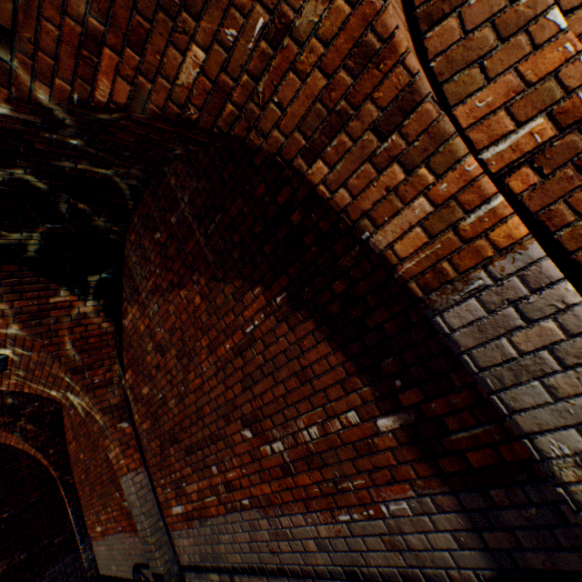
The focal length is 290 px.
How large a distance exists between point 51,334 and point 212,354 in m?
2.44

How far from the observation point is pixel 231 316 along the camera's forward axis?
2500 mm

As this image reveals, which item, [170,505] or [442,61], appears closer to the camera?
[442,61]

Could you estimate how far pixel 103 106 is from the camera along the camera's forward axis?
1683mm

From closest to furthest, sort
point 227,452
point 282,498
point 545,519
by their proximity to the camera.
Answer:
point 545,519, point 282,498, point 227,452

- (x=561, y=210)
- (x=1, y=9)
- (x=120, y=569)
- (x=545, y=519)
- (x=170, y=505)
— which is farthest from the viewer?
(x=120, y=569)

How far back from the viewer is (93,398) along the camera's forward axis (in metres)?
4.02

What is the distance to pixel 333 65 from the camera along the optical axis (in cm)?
127

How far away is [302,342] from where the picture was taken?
80.1 inches

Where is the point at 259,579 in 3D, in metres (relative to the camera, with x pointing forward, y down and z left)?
(2.68, 2.66, 0.29)

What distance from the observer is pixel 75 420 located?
6316 mm

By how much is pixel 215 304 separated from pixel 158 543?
3.52 meters

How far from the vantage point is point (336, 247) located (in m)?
1.78

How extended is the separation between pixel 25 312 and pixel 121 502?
12.2ft

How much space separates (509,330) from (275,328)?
4.74 ft

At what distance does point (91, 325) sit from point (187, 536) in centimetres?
293

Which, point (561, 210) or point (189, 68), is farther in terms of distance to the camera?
point (189, 68)

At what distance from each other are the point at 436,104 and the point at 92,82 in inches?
70.0

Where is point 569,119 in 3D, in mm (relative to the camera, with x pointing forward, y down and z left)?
(1007, -593, -964)

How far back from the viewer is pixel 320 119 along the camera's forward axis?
4.51ft

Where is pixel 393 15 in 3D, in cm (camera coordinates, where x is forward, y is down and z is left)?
(112, -106, -39)

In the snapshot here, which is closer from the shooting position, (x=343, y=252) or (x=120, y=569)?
(x=343, y=252)

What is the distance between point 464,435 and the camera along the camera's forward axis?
4.74ft
